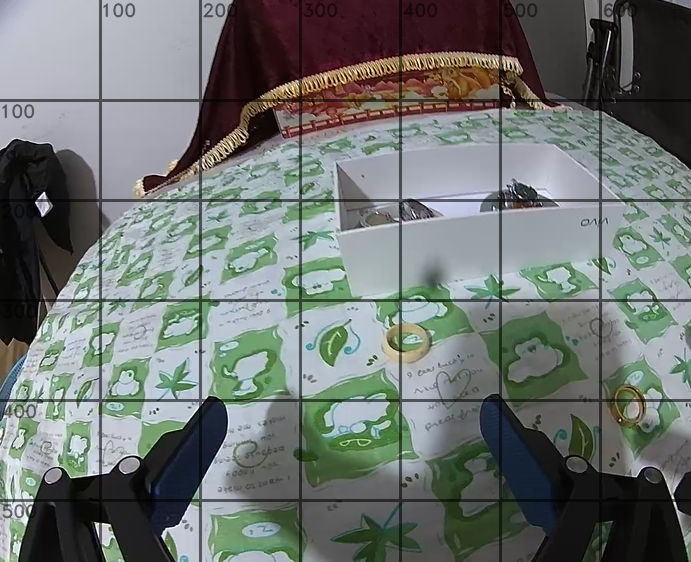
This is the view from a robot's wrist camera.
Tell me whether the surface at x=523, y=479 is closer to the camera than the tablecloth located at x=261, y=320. Yes
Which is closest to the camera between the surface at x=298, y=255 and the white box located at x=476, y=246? white box located at x=476, y=246
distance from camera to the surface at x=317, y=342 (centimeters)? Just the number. 15.9
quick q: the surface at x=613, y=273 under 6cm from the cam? No
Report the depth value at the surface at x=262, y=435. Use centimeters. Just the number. 12.4
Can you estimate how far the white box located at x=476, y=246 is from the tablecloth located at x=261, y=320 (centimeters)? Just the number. 12.6
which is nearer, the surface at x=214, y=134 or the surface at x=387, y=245 surface at x=387, y=245
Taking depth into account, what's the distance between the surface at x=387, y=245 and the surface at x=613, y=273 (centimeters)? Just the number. 15.8
